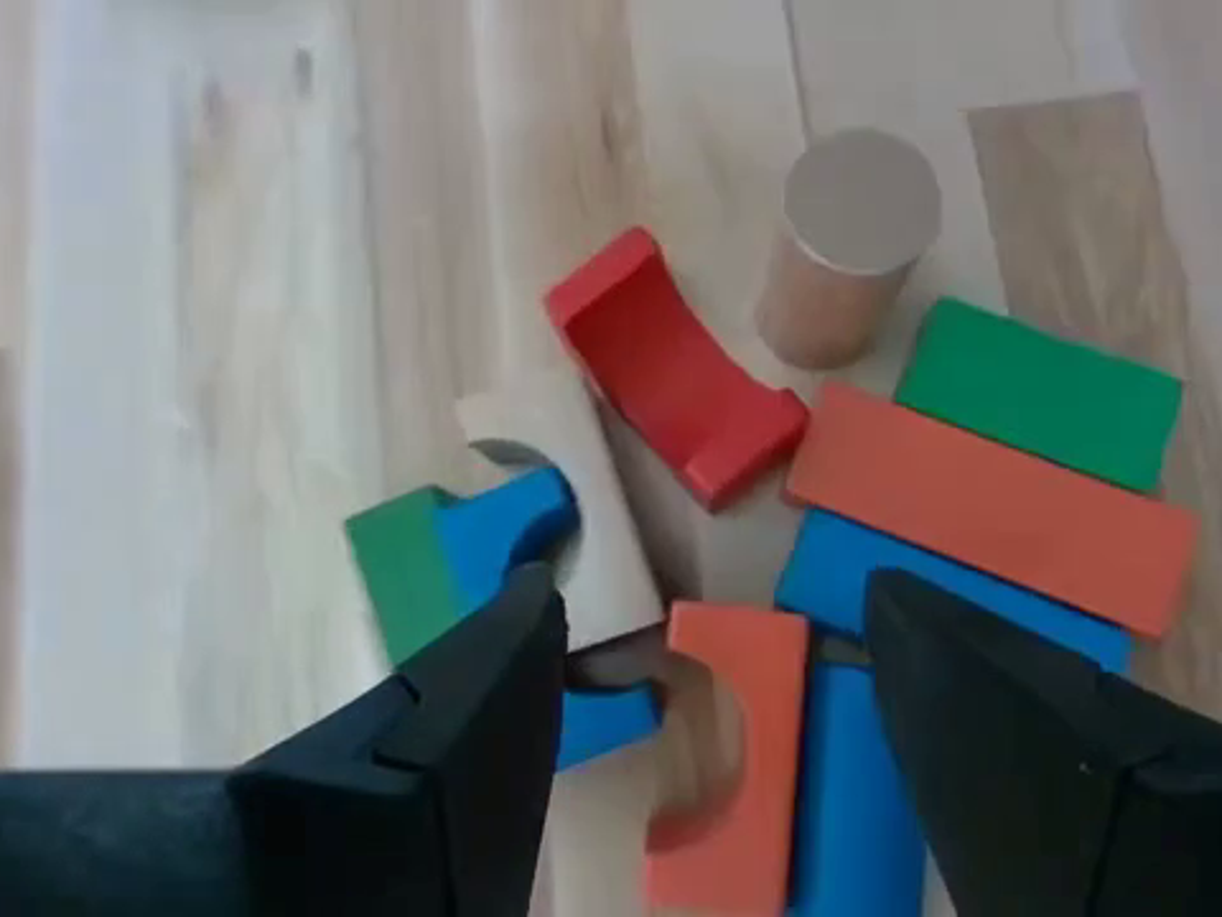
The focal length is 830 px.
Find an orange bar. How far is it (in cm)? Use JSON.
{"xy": [989, 510], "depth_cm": 18.8}
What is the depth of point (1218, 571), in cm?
19.7
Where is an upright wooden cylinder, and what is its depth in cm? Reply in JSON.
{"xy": [859, 235], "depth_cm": 15.4}
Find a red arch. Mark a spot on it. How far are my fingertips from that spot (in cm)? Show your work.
Where the fingertips would meet: pixel (715, 611), depth ≈ 11.0 cm
Red arch: pixel (670, 383), depth ≈ 20.1 cm
Ahead = object depth - fingertip depth = 20.1 - 11.0 = 9.1 cm
Right of the fingertips ≈ -0.2 cm
Down from the fingertips ≈ -3.9 cm
Distance = √(ahead² + right² + down²) = √(9.1² + (-0.2)² + (-3.9)²) = 9.9 cm
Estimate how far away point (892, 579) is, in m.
0.102
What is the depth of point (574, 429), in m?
0.182
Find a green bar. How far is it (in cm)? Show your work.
Pixel: (1039, 396)
Edge pixels: (916, 349), (1170, 438)
Size in pixels = √((1170 - 916)² + (438 - 349)²) = 269 px
True size ≈ 6.1 cm
Depth = focal length × true size / size in pixels = 830 × 6.1 / 269 = 18.8 cm
